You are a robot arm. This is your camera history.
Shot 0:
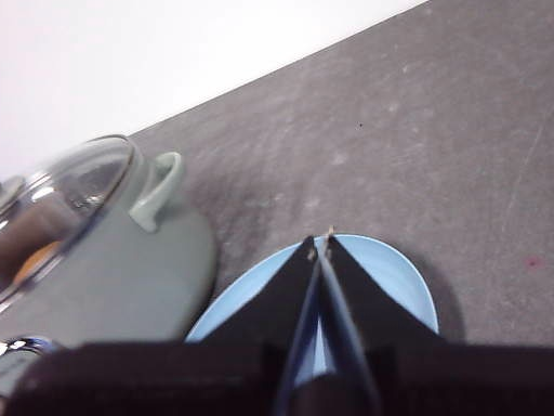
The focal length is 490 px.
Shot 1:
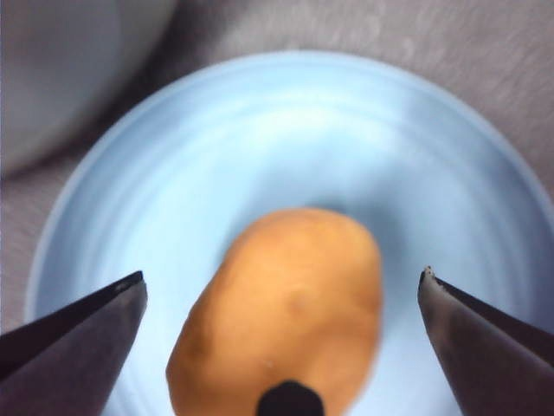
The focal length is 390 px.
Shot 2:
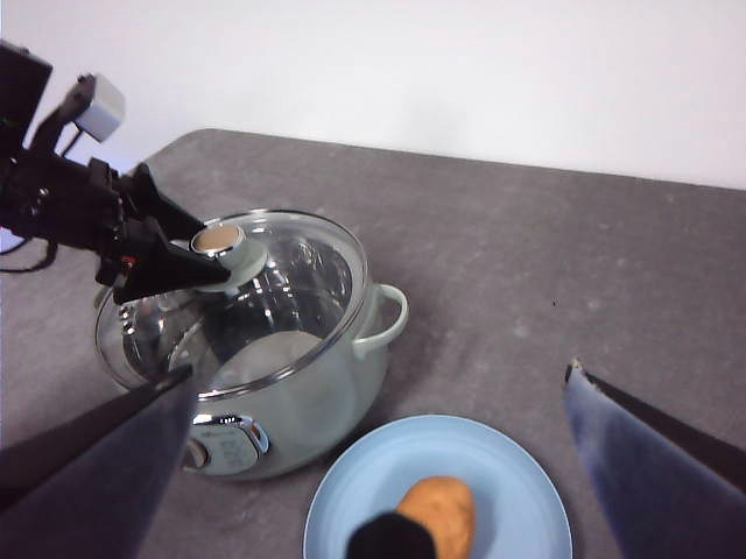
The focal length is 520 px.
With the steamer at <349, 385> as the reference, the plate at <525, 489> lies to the right in the picture.
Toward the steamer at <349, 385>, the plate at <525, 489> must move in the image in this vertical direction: up.
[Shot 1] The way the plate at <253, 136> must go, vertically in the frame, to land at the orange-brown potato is down.
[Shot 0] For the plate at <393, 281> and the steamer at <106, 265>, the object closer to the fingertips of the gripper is the plate.
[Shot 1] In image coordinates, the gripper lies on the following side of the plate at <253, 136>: right.
